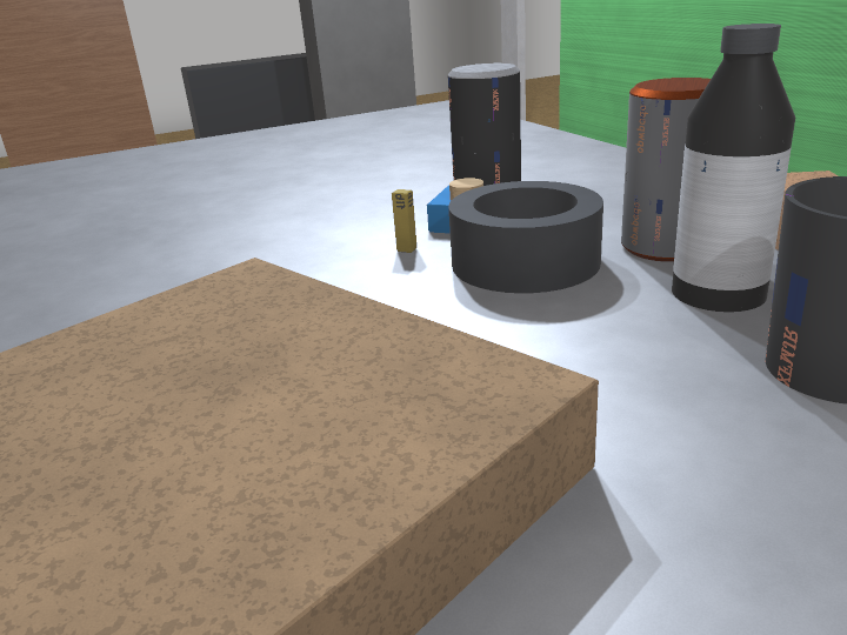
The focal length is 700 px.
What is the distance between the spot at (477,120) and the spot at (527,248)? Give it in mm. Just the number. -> 208
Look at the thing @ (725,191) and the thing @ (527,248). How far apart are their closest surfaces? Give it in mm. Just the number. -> 54
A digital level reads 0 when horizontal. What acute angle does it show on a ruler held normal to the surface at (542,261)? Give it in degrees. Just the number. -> 0
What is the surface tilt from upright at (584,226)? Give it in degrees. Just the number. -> 0
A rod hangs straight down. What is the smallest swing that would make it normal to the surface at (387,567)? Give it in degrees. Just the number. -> 90
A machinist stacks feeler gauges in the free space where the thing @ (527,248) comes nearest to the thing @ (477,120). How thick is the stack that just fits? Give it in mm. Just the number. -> 89
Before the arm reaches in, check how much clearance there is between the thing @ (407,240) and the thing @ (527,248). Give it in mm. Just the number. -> 39
